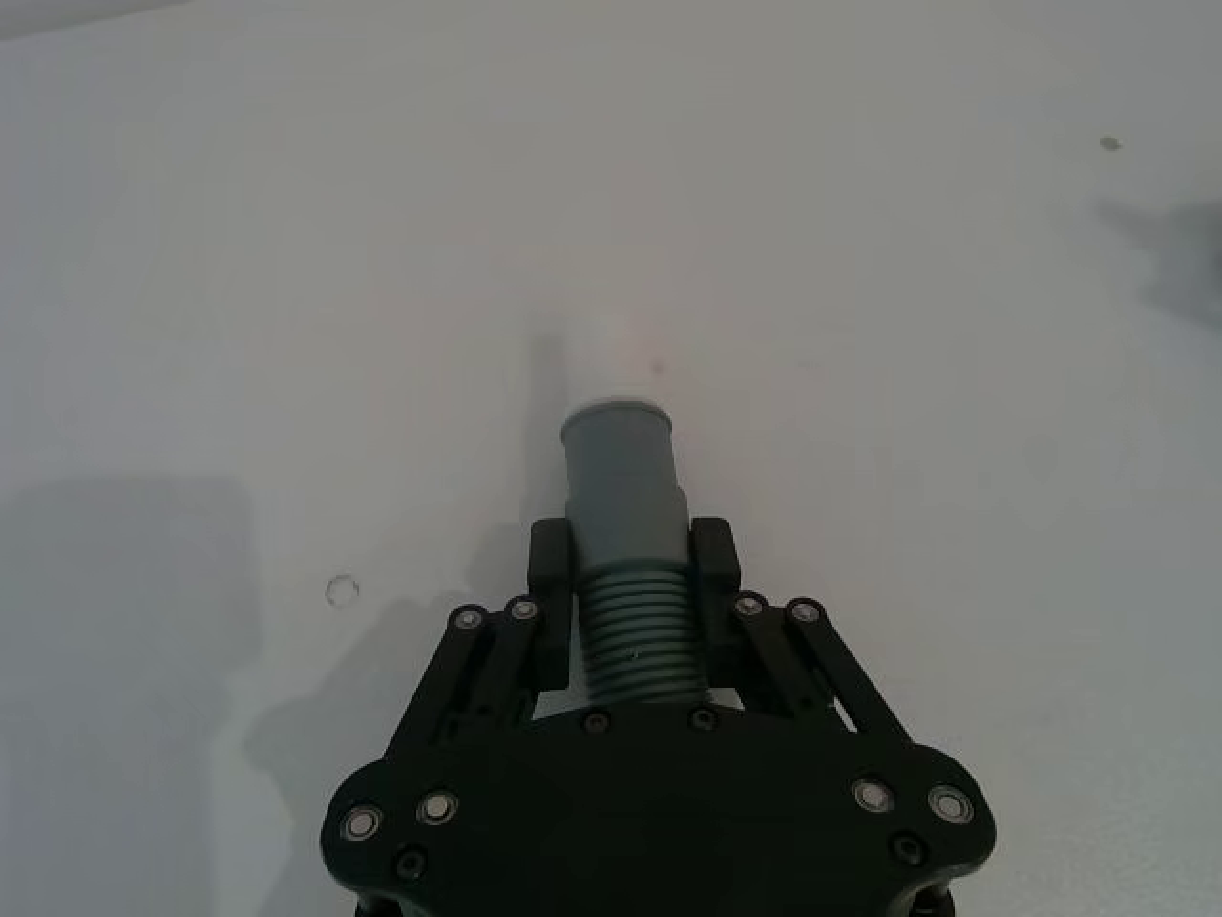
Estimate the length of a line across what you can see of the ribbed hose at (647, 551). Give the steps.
Real span ~ 2.3 cm
Endpoints: (576, 560), (688, 547)
Span in pixels = sqrt((688 - 576)**2 + (560 - 547)**2) = 113 px
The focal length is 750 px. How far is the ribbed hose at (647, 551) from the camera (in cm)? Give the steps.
Depth = focal length * real span / span in pixels = 750 * 2.3 / 113 = 15.3 cm
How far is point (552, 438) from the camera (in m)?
0.19
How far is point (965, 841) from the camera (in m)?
0.10
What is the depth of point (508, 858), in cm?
9.4
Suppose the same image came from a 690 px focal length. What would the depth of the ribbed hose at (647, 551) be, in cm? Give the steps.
Depth = focal length * real span / span in pixels = 690 * 2.3 / 113 = 14.0 cm
